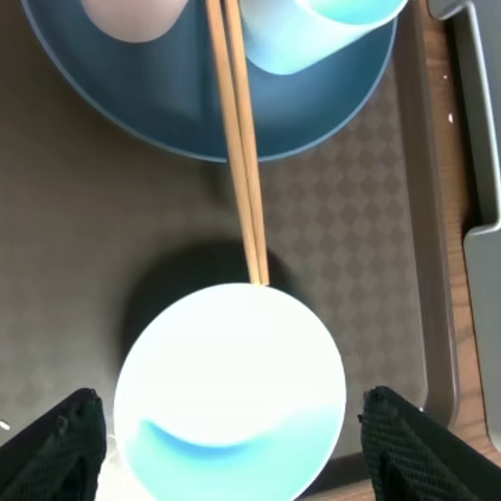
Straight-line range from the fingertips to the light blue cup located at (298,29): 7.5 inches.
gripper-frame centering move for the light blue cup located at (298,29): 1.4 inches right and 2.9 inches up.
